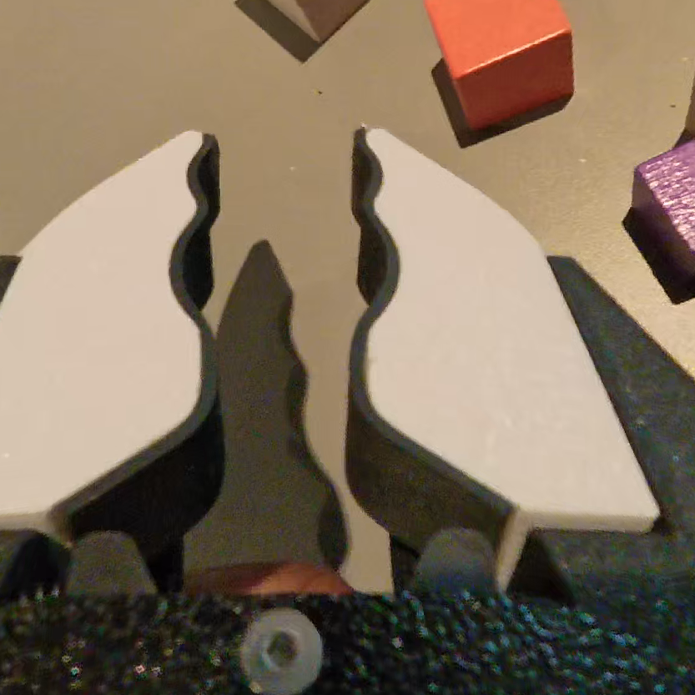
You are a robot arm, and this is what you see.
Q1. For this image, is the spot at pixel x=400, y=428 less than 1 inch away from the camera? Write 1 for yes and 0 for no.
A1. 0

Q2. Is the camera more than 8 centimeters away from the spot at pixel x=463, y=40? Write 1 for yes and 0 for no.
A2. 1

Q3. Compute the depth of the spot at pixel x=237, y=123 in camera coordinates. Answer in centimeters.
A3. ~18.5 centimeters

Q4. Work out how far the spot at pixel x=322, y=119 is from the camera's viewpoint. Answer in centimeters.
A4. ~17.6 centimeters

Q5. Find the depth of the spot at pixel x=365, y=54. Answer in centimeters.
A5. ~17.6 centimeters

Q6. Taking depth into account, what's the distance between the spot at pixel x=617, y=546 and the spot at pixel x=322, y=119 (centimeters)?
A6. ~13.7 centimeters

